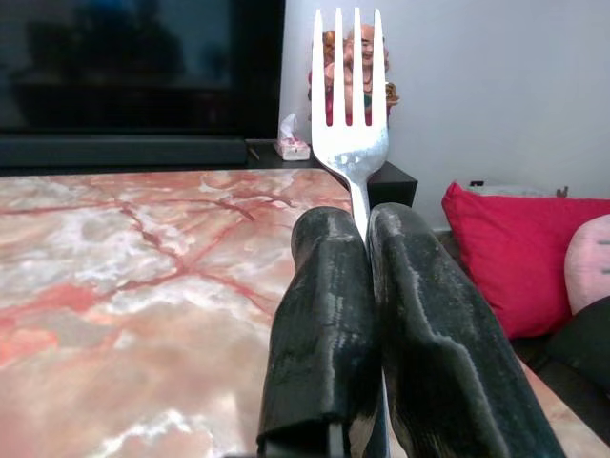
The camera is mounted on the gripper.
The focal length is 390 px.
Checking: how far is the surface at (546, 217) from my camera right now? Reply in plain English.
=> It's 34.7 inches away.
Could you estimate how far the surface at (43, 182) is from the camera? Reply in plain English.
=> That's 24.3 inches.
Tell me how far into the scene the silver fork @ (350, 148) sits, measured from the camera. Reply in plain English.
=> I'd estimate 4.7 inches.
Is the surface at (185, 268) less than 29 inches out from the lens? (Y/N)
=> Y
